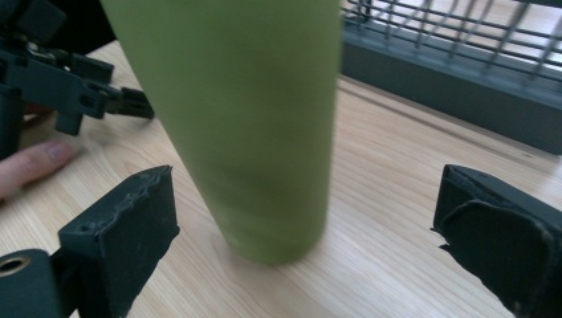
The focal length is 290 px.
Input: what is distance of the point at (227, 278) to the camera
Round it.
Output: Roughly 0.18 m.
Input: Depth to the point at (191, 301), please. Round it.
Output: Roughly 0.17 m.
Input: The point at (383, 286) is less than 0.28 m from camera, true?
Output: Yes.
Input: Please compute the straight-line distance between the point at (452, 175) and the point at (191, 301). Round it.
Output: Roughly 0.16 m.
Input: Tell me how far into the scene the point at (375, 175) sits, measured from the camera. Round it.
Output: Roughly 0.21 m.
Input: Who's closer to the camera, the point at (292, 80) or the point at (138, 127)?
Output: The point at (292, 80).
